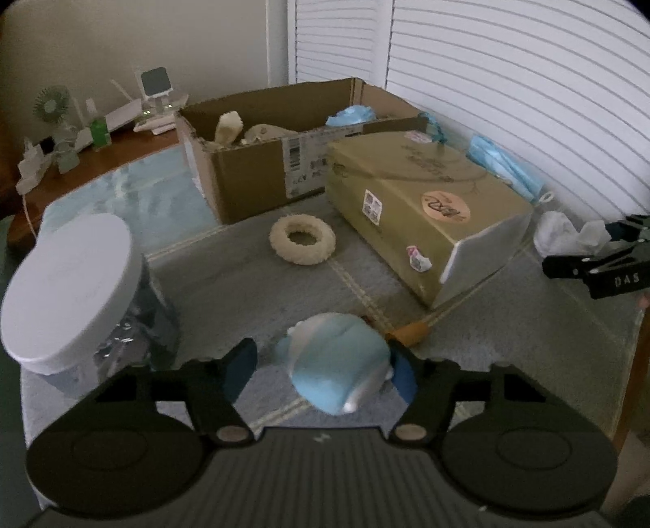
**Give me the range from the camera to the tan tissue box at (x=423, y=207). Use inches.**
Roughly 6.1 in.

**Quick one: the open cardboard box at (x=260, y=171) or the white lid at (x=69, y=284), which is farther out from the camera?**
The open cardboard box, I'd say.

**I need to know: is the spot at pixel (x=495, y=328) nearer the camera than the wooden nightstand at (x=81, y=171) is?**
Yes

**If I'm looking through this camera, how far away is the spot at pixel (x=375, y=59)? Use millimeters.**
It's about 450 mm away.

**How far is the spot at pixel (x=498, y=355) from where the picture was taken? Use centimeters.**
About 15.8 cm from the camera.

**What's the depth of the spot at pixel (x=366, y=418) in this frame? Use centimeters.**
It's 13.8 cm away.

